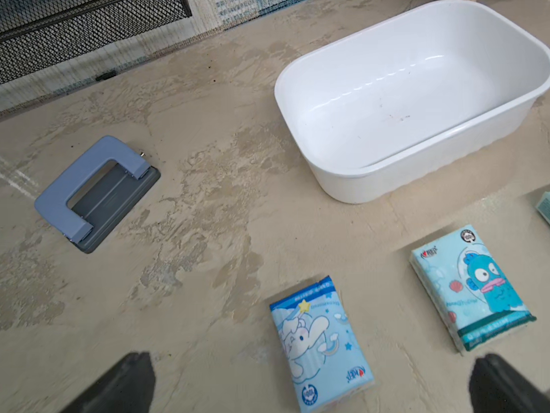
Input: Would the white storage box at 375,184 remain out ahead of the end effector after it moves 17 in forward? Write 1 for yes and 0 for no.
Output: 0
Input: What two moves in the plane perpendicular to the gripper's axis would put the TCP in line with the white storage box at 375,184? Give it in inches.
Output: right: 2.0 in, down: 1.8 in
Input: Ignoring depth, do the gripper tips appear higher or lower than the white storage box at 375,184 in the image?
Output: lower
